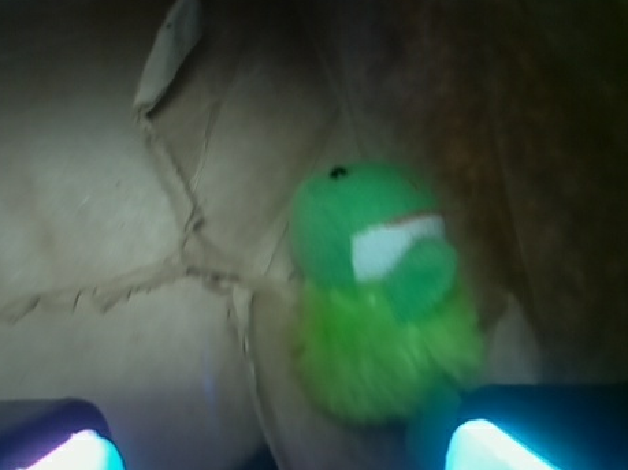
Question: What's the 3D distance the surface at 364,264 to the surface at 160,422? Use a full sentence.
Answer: The Euclidean distance from the surface at 364,264 to the surface at 160,422 measures 66 millimetres.

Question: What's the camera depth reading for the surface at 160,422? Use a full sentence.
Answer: The depth of the surface at 160,422 is 107 millimetres.

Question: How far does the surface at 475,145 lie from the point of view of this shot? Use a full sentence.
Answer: From the viewpoint of this photo, the surface at 475,145 is 113 millimetres away.

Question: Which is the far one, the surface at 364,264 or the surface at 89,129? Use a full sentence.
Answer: Between the surface at 364,264 and the surface at 89,129, the object deeper in the scene is the surface at 89,129.

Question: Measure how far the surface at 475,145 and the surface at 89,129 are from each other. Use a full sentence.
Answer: The distance from the surface at 475,145 to the surface at 89,129 is 95 millimetres.

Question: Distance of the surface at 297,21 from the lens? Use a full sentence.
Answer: The scene depth at the surface at 297,21 is 118 millimetres.

